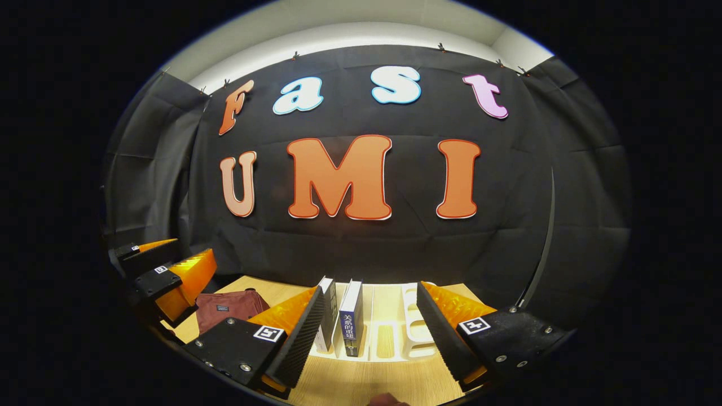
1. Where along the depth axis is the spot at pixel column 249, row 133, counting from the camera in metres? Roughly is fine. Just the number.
0.59
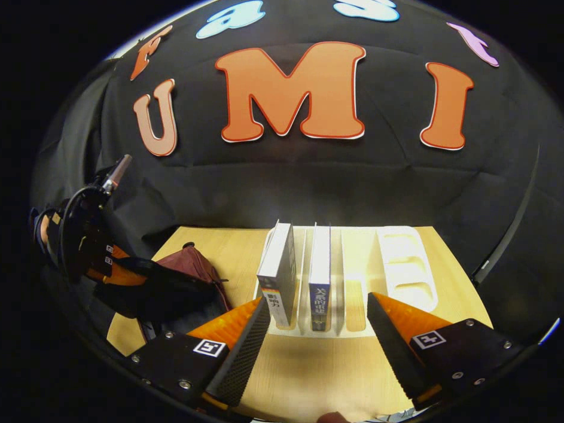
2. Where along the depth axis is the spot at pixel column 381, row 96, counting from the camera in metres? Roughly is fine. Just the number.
0.32
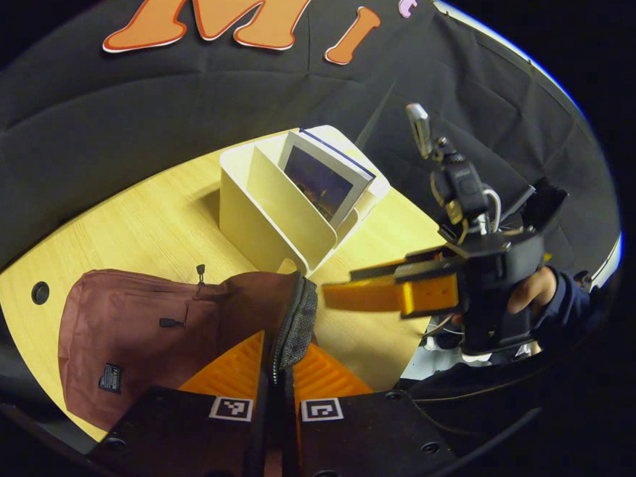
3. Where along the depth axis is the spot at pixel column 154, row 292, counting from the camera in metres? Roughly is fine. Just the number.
0.24
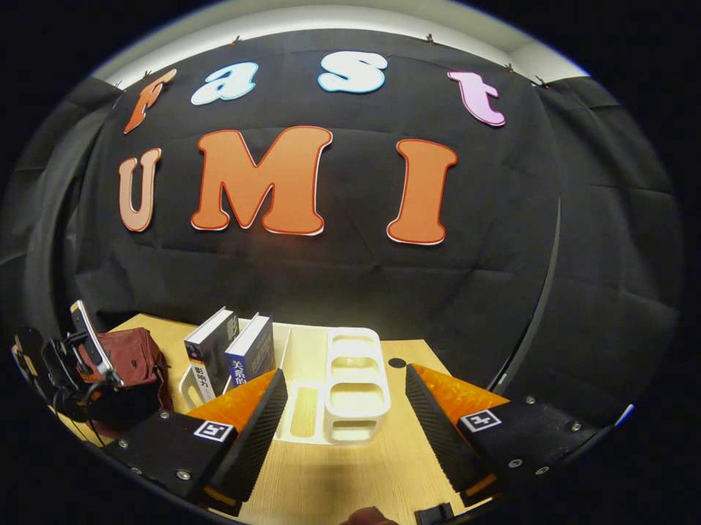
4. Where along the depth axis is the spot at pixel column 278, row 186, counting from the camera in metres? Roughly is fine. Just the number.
0.50
